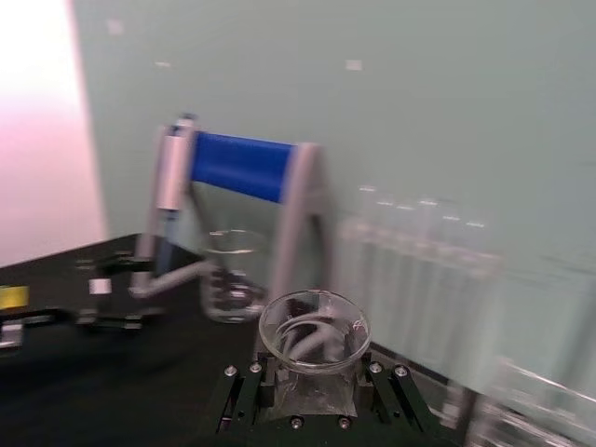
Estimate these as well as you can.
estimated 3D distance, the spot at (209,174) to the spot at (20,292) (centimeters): 24.9
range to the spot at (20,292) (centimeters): 34.7
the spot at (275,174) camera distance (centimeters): 42.5
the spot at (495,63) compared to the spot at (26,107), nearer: spot at (495,63)
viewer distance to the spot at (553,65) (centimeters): 31.1
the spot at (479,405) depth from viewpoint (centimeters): 40.6
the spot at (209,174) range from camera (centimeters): 49.9
